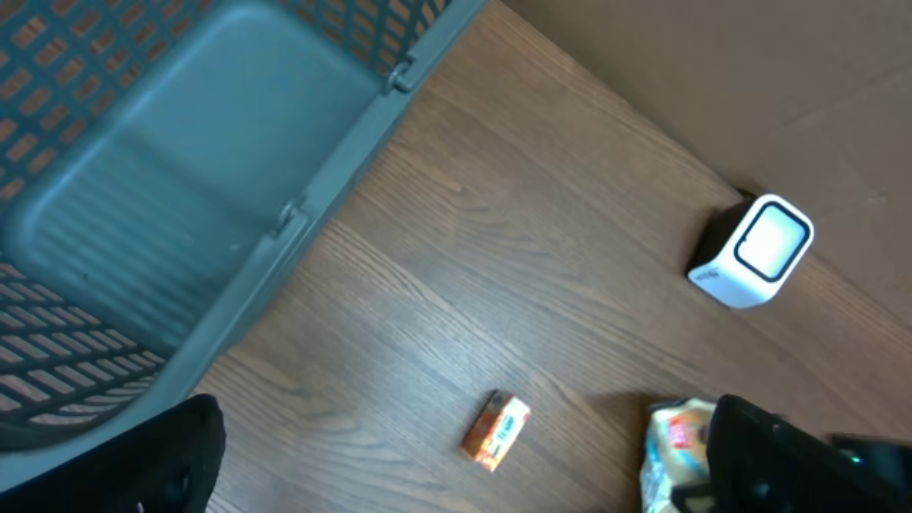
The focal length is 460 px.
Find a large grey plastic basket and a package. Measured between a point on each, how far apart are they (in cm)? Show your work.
Large grey plastic basket: at (201, 114), depth ≈ 48.9 cm
Package: at (502, 419), depth ≈ 46.8 cm
Offset in the image plane ≈ 44.8 cm
Depth offset = 48.9 − 46.8 = 2.1 cm
Straight-line distance = √(offset in the image plane² + depth offset²) = √(44.8² + 2.1²) = 44.8 cm
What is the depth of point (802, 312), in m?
0.643
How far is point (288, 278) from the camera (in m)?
0.488
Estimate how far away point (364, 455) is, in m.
0.473
